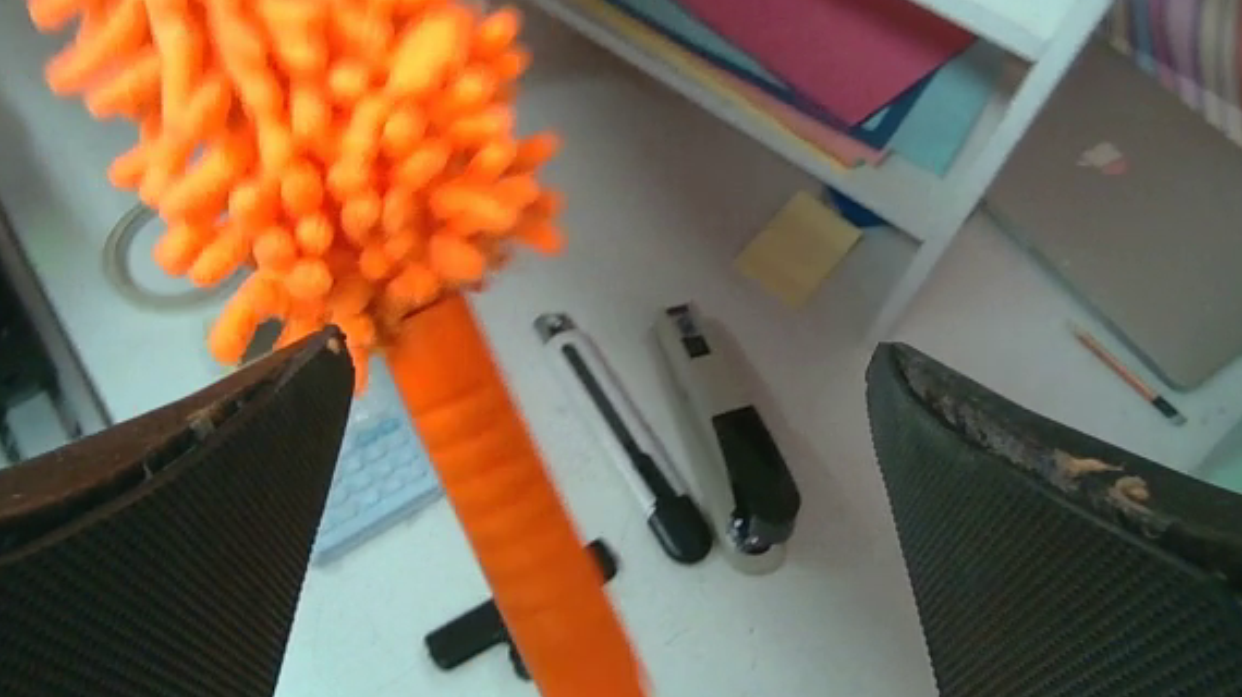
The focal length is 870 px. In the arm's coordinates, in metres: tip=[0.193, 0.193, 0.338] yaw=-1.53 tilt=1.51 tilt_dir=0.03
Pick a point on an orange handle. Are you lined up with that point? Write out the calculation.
Orange handle: at (502, 526)
Spot straight below the gripper: (568, 695)
Error right in the image ≈ -0.021 m
Error up in the image ≈ -0.005 m (measured in the arm's xy plane; from this camera angle, the point appears above the landing spot)
Image right, in the arm's axes = (cos(yaw), sin(yaw)) = (cos(-1.53), sin(-1.53)) = (0.041, -0.999)
Image up, in the arm's axes = (-sin(yaw), cos(yaw)) = (0.999, 0.041)
Move = error right * image right + error up * image up = -0.021 * (0.041, -0.999) + (-0.005) * (0.999, 0.041) = (-0.006, 0.021) m
Target = tip + move = (0.193, 0.193) + (-0.006, 0.021) = (0.187, 0.214) m
Length of the move = sqrt((-0.006)^2 + 0.021^2) = 0.022 m
Lined up (within 0.02 m)? 0.022 >= 0.02, so no
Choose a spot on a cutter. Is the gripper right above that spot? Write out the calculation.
Cutter: at (622, 436)
Spot straight below the gripper: (568, 695)
Error right in the image ≈ 0.023 m
Error up in the image ≈ 0.129 m
Image right, in the arm's axes = (cos(yaw), sin(yaw)) = (cos(-1.53), sin(-1.53)) = (0.041, -0.999)
Image up, in the arm's axes = (-sin(yaw), cos(yaw)) = (0.999, 0.041)
Move = error right * image right + error up * image up = 0.023 * (0.041, -0.999) + 0.129 * (0.999, 0.041) = (0.130, -0.018) m
Target = tip + move = (0.193, 0.193) + (0.130, -0.018) = (0.323, 0.175) m
Length of the move = sqrt(0.130^2 + (-0.018)^2) = 0.131 m
Lined up (within 0.02 m)? 0.131 >= 0.02, so no
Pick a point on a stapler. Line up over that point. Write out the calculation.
Stapler: at (733, 430)
Spot straight below the gripper: (568, 695)
Error right in the image ≈ 0.078 m
Error up in the image ≈ 0.116 m
Image right, in the arm's axes = (cos(yaw), sin(yaw)) = (cos(-1.53), sin(-1.53)) = (0.041, -0.999)
Image up, in the arm's axes = (-sin(yaw), cos(yaw)) = (0.999, 0.041)
Move = error right * image right + error up * image up = 0.078 * (0.041, -0.999) + 0.116 * (0.999, 0.041) = (0.119, -0.073) m
Target = tip + move = (0.193, 0.193) + (0.119, -0.073) = (0.312, 0.120) m
Length of the move = sqrt(0.119^2 + (-0.073)^2) = 0.140 m
Lined up before the move (within 0.02 m)? 0.140 >= 0.02, so no
